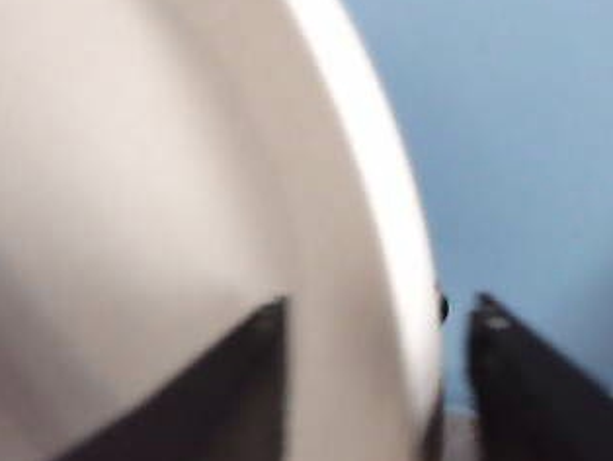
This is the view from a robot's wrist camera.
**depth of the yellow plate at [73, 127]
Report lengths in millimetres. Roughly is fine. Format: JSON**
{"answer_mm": 169}

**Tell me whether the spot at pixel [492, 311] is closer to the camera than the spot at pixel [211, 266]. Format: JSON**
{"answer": true}

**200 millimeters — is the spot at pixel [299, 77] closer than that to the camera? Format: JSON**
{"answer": true}

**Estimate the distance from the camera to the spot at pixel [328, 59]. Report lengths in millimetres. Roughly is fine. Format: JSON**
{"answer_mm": 108}

